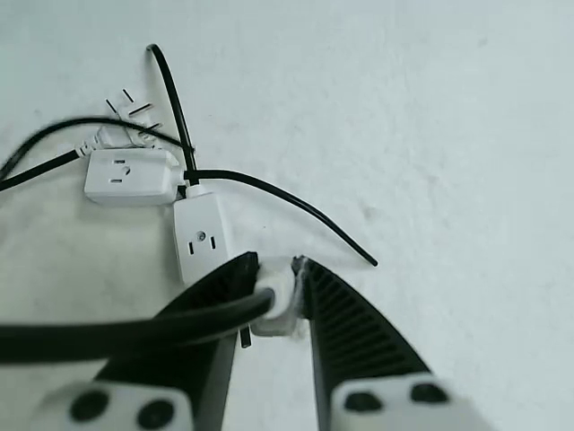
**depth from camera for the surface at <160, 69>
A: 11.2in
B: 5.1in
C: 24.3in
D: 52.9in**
A

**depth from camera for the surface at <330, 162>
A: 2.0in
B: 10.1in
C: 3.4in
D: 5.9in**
B

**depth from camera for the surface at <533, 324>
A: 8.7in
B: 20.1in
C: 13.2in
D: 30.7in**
A

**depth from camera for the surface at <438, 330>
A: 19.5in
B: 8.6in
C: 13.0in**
B

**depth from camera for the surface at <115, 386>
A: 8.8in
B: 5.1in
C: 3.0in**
C

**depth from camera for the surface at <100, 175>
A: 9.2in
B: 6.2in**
A

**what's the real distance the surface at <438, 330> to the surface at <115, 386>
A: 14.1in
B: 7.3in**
B

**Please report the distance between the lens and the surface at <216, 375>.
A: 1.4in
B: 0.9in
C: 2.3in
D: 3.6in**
D

